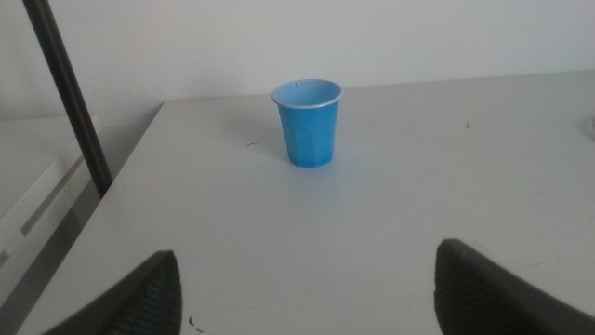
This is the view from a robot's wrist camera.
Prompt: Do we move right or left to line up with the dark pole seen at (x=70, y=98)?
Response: left

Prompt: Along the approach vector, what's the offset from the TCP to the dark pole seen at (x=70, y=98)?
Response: 31 cm

